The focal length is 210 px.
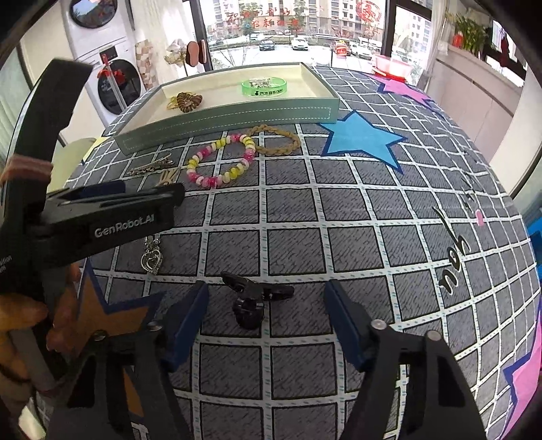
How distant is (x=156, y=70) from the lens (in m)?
1.268

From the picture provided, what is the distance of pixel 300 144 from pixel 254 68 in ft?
0.844

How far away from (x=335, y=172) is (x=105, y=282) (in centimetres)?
22.4

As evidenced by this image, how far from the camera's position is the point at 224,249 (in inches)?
5.63

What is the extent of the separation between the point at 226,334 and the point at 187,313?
0.041m

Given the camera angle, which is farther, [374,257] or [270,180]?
[270,180]

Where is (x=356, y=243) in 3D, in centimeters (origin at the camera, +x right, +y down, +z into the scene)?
(6.5, 0.9, 13.8)

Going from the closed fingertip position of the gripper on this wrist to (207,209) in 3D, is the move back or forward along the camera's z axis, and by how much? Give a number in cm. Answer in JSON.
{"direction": "forward", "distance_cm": 3.4}

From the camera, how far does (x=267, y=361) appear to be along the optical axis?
0.337 ft

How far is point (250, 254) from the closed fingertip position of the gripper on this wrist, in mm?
26

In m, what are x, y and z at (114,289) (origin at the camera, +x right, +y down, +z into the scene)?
(-0.120, 0.047, 0.130)

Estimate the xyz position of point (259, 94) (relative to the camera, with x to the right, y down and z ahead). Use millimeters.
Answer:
(-9, -204, 265)

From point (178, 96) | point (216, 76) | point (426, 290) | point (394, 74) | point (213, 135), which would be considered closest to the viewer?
point (426, 290)

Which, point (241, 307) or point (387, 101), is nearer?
point (241, 307)

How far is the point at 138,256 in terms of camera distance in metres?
0.145

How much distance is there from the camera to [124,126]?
220 millimetres

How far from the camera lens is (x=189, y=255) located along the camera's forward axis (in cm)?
14.3

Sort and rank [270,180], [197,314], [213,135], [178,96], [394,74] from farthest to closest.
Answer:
[394,74]
[178,96]
[213,135]
[270,180]
[197,314]

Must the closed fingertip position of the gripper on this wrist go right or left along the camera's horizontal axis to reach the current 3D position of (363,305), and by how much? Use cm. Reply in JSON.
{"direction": "right", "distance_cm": 6.1}

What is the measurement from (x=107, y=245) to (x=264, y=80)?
345 mm

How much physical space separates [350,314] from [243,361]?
68 millimetres

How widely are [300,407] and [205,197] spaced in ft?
0.558

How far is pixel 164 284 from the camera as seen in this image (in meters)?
0.132

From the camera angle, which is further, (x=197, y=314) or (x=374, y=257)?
(x=374, y=257)

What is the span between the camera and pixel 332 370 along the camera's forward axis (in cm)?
9.6

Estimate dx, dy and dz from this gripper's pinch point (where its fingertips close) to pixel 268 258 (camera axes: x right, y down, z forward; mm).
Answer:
(1, -18, 9)

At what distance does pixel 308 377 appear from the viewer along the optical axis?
9.6 centimetres
